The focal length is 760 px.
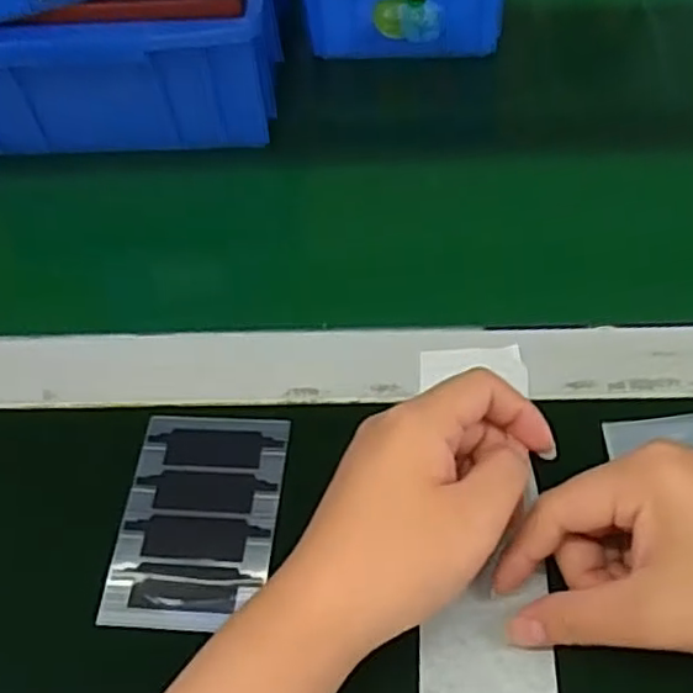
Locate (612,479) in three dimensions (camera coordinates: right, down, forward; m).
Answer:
(0.093, 0.046, 0.262)

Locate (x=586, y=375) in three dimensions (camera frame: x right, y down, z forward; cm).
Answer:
(11.2, 1.4, 35.3)

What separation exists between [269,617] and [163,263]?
0.363 meters

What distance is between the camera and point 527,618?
27.3cm

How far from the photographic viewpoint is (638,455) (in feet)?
0.859

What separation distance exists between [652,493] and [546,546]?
4.5 cm

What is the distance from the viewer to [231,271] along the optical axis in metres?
0.594

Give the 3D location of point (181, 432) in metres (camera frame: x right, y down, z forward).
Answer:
(-0.076, 0.040, 0.354)

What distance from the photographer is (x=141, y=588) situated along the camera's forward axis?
31.2 centimetres

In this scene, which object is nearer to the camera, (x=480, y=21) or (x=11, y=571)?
(x=480, y=21)

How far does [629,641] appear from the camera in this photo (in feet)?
0.816

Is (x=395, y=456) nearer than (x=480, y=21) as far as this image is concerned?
Yes

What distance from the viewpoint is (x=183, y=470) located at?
0.341 m

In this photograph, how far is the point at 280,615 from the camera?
0.804 feet

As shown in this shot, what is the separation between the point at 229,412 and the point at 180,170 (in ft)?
0.818

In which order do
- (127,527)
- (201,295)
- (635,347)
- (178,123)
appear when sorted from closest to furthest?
(127,527), (635,347), (178,123), (201,295)

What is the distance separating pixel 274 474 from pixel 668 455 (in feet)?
0.537

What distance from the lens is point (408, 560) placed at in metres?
0.249

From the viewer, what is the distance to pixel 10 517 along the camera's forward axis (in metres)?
0.588

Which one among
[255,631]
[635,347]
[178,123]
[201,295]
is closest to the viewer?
[255,631]

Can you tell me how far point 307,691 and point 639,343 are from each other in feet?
0.759

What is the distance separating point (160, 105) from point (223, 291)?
17.4cm

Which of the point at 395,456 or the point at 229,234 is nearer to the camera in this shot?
the point at 395,456
